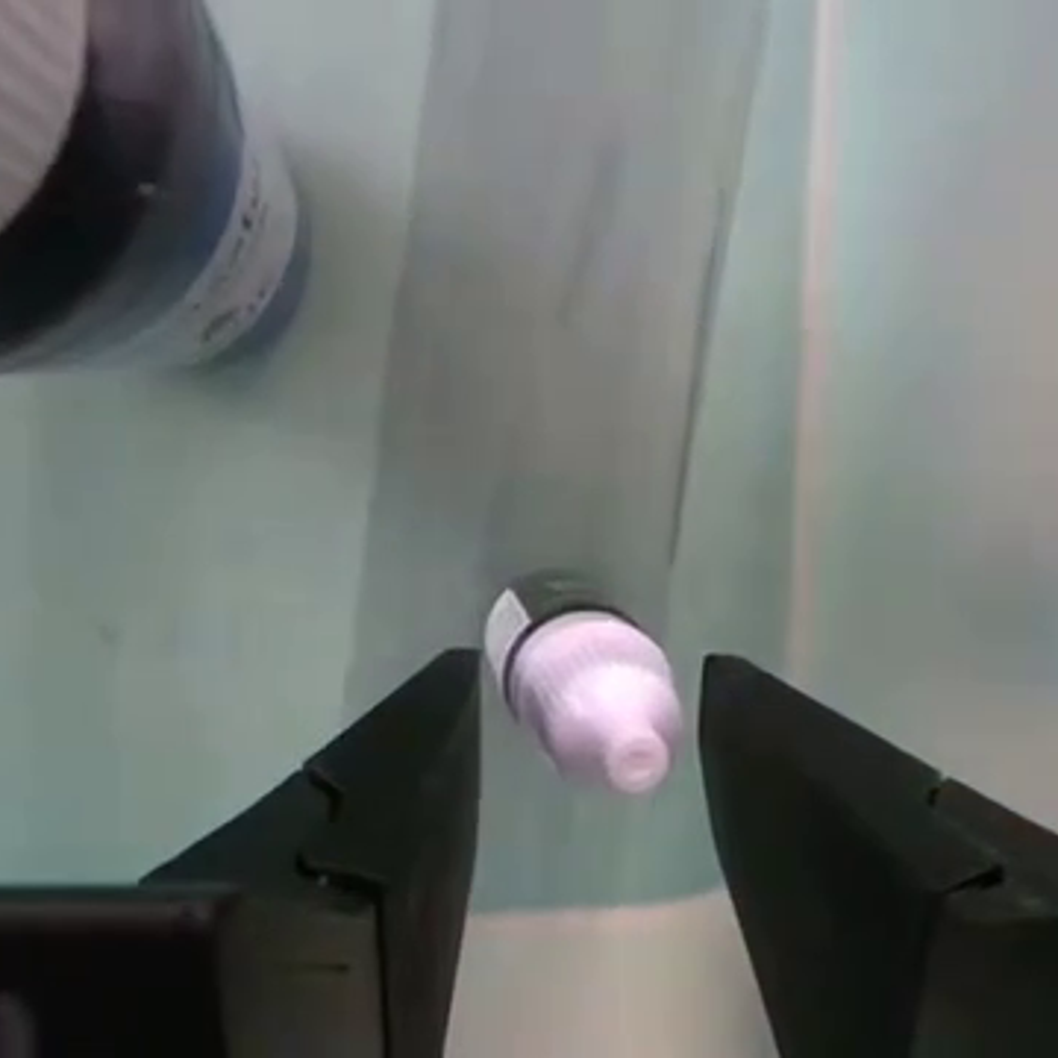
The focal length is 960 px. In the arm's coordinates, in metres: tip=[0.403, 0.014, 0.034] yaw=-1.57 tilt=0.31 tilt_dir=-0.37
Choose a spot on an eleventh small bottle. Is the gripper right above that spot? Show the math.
Eleventh small bottle: pixel (574, 674)
Spot straight below the gripper: (610, 703)
Error right in the picture: about -0.007 m
Error up in the picture: about 0.007 m
Picture right, in the arm's axes = (cos(yaw), sin(yaw)) = (cos(-1.57), sin(-1.57)) = (0.001, -1.000)
Picture up, in the arm's axes = (-sin(yaw), cos(yaw)) = (1.000, 0.001)
Move = error right * picture right + error up * picture up = -0.007 * (0.001, -1.000) + 0.007 * (1.000, 0.001) = (0.007, 0.007) m
Goal = tip + move = (0.403, 0.014) + (0.007, 0.007) = (0.410, 0.021) m
Distance to move = sqrt(0.007^2 + 0.007^2) = 0.010 m
Lined up (within 0.02 m)? 0.010 < 0.02, so yes
